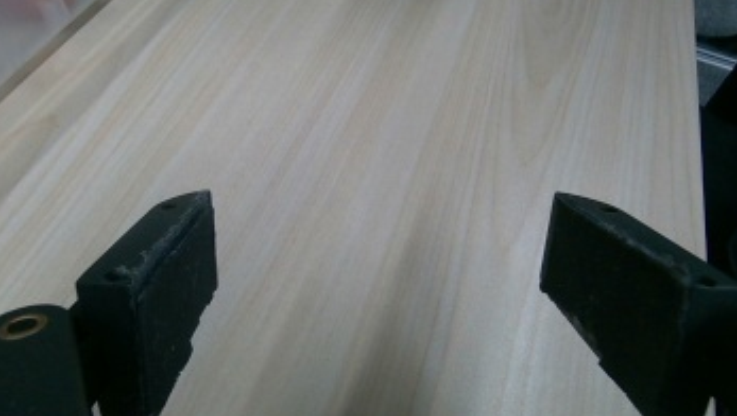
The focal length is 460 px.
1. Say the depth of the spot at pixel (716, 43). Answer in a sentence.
In this image, the depth of the spot at pixel (716, 43) is roughly 50.4 in.
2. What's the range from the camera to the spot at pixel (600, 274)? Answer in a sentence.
The spot at pixel (600, 274) appears at a camera distance of 3.3 in.
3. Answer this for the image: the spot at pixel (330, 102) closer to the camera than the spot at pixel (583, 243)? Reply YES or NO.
NO
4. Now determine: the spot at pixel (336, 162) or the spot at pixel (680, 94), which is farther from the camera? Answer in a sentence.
Out of the spot at pixel (336, 162) and the spot at pixel (680, 94), the one further from the camera is the spot at pixel (680, 94).
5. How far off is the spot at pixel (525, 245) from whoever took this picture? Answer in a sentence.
Relative to the camera, the spot at pixel (525, 245) sits at a depth of 6.3 in.
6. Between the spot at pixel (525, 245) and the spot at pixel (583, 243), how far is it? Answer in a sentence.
The distance from the spot at pixel (583, 243) to the spot at pixel (525, 245) is 2.9 in.
